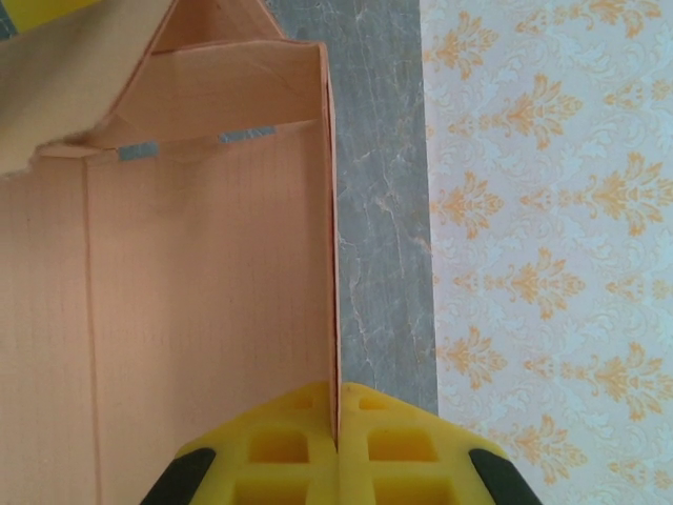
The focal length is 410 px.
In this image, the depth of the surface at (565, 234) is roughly 33cm.
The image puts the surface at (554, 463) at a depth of 35cm.
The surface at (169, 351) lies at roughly 14cm from the camera.
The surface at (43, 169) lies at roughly 14cm from the camera.
